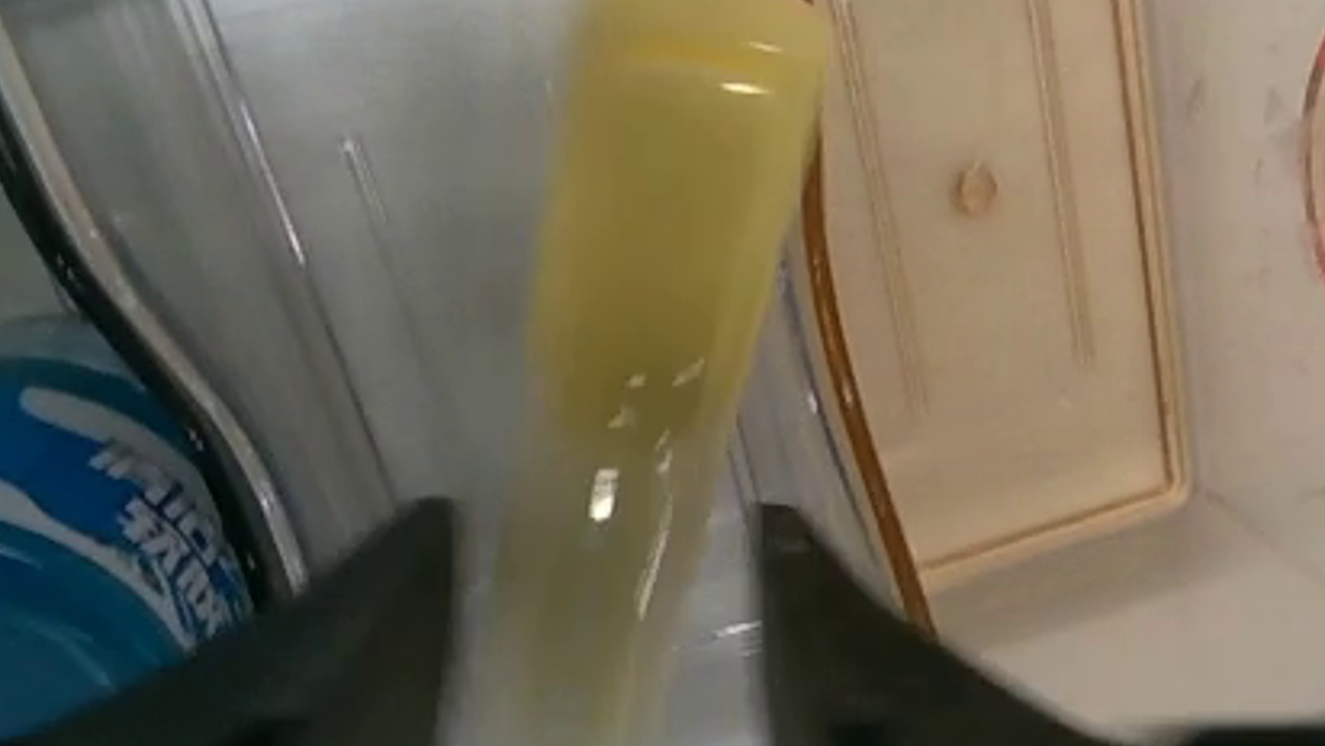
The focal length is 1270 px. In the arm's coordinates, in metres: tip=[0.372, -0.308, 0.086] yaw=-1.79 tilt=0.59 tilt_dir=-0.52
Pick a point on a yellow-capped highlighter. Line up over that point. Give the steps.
Yellow-capped highlighter: pixel (696, 62)
Where the gripper would land: (538, 355)
Offset right in the picture ≈ 0.008 m
Offset up in the picture ≈ 0.054 m
Picture right, in the arm's axes = (cos(yaw), sin(yaw)) = (cos(-1.79), sin(-1.79)) = (-0.217, -0.976)
Picture up, in the arm's axes = (-sin(yaw), cos(yaw)) = (0.976, -0.217)
Move = offset right · picture right + offset up · picture up = 0.008 · (-0.217, -0.976) + 0.054 · (0.976, -0.217) = (0.051, -0.020) m
Target = tip + move = (0.372, -0.308) + (0.051, -0.020) = (0.423, -0.328) m
Length of the move = √(0.051² + (-0.020)²) = 0.055 m
Already lined up (within 0.02 m)? 0.055 ≥ 0.02, so no
